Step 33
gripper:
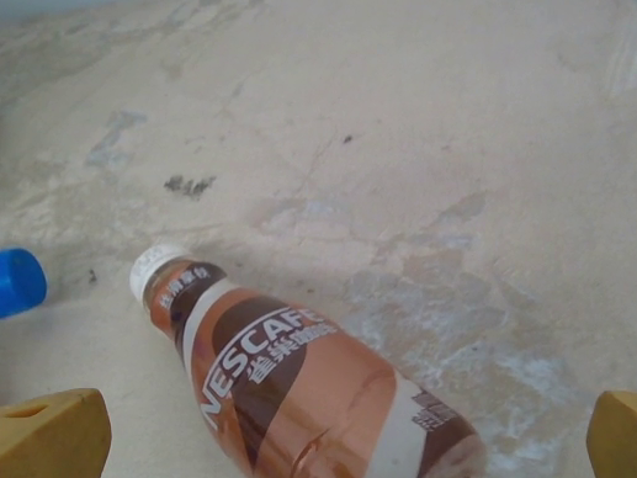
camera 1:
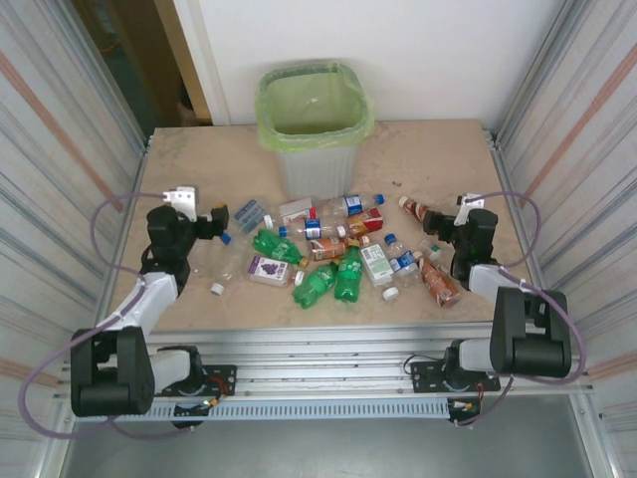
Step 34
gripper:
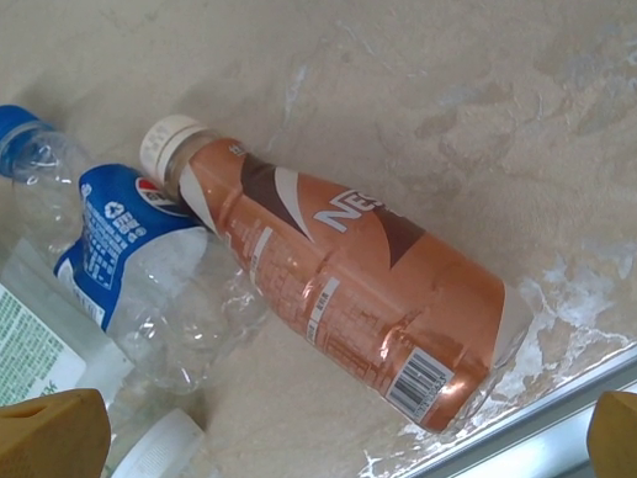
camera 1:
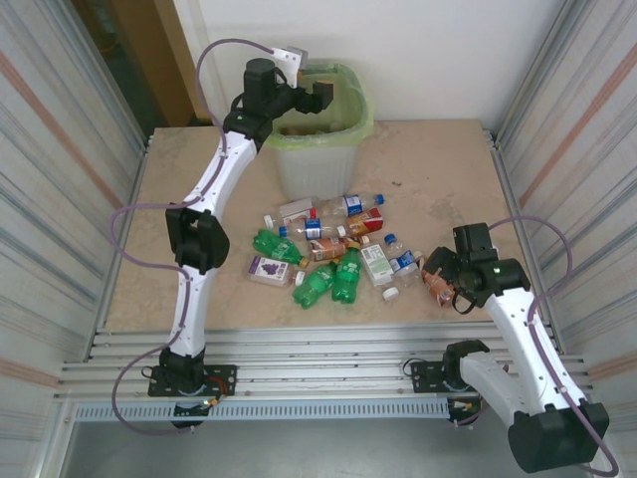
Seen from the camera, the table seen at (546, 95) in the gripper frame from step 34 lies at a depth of 19.1 cm.
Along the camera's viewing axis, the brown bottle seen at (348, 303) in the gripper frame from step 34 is 15.5 cm out.
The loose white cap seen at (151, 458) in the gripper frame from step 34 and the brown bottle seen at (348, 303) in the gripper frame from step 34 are 11.5 cm apart.
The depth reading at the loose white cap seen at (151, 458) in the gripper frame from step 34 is 20.2 cm.
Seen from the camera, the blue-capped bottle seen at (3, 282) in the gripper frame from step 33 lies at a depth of 22.1 cm.
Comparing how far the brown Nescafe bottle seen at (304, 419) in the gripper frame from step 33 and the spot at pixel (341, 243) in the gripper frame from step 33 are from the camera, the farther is the spot at pixel (341, 243) in the gripper frame from step 33.
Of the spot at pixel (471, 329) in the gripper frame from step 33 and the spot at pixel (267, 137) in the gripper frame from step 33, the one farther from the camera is the spot at pixel (267, 137) in the gripper frame from step 33.
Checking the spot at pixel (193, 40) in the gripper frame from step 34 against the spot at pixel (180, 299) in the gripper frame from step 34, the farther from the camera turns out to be the spot at pixel (193, 40) in the gripper frame from step 34.
